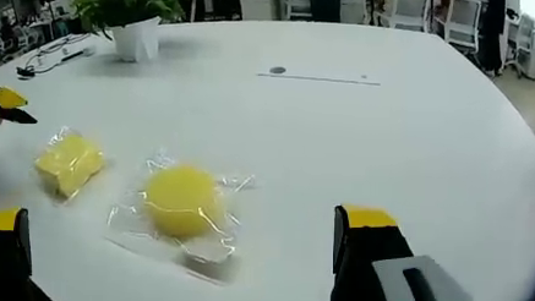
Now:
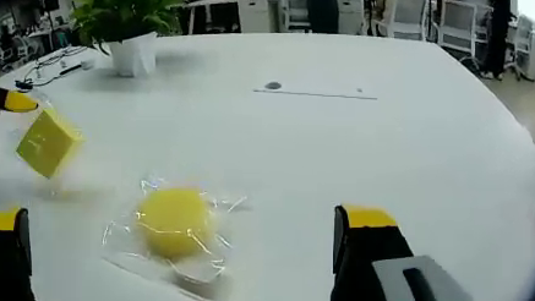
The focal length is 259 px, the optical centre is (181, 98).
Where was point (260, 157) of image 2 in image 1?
[266, 138]
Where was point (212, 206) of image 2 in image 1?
[221, 184]
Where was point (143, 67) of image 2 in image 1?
[146, 53]
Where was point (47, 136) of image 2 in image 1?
moved
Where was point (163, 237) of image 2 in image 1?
[171, 217]
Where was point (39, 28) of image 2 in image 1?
[40, 18]
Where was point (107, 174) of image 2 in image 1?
[111, 155]
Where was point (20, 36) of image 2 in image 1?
[20, 26]
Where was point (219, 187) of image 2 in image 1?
[226, 167]
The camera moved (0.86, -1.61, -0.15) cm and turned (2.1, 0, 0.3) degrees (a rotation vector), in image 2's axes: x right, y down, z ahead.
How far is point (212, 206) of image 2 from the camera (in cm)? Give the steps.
Match in image 1: (221, 184)
Lens distortion: too large to triangulate
Depth ≈ 30.3 cm
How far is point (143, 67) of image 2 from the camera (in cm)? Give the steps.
Match in image 1: (146, 53)
Lens distortion: small
With the camera's turn undone = (146, 53) rotated by (-2.1, 0, -0.3) degrees = (146, 63)
Parallax in y = 63 - 67 = -4 px, too small to triangulate
Depth ≈ 82.4 cm
